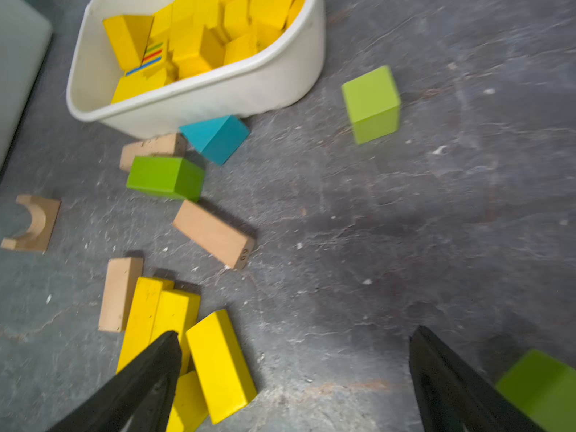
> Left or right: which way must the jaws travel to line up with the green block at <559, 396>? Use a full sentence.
Relative to my fingers, the green block at <559, 396> is on my right.
